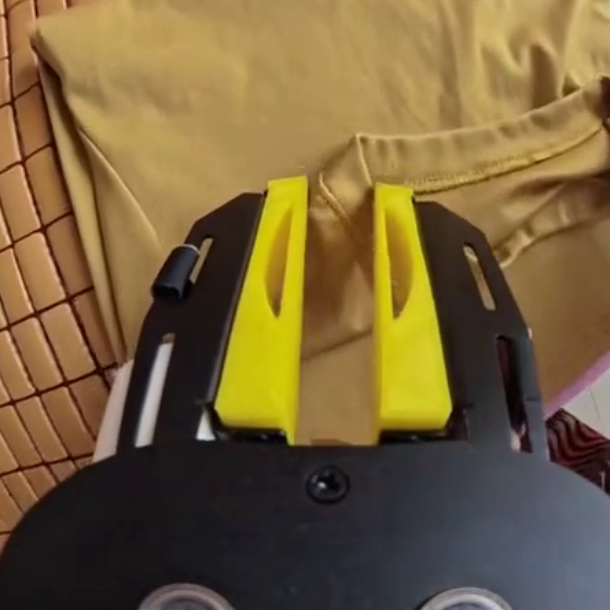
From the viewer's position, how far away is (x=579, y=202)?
0.717 feet

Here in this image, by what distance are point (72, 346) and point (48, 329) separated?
0.065ft

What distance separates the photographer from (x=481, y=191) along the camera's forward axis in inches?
8.41

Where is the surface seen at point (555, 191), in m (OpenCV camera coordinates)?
(0.166, -0.066, 0.215)

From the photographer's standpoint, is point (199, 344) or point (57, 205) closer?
point (199, 344)

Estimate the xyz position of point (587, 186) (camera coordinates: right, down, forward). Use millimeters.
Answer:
(197, -70, 216)

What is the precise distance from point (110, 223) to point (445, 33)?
253 mm

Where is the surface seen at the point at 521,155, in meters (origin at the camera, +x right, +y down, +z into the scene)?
(0.140, -0.089, 0.211)

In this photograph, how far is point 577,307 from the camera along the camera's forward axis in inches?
9.10

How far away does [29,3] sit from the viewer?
19.5cm

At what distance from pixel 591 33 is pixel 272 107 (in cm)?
27.6

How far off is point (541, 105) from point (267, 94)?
7.54 inches

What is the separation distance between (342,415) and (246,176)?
152mm

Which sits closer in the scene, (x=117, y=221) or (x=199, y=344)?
(x=199, y=344)

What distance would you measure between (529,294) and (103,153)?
0.915ft

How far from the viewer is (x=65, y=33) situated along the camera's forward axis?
17.2 centimetres

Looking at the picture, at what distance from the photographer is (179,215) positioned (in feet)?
0.706

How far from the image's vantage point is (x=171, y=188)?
8.40 inches

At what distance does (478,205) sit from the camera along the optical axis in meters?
0.215

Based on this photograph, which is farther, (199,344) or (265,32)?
(265,32)

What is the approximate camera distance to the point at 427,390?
0.072 m
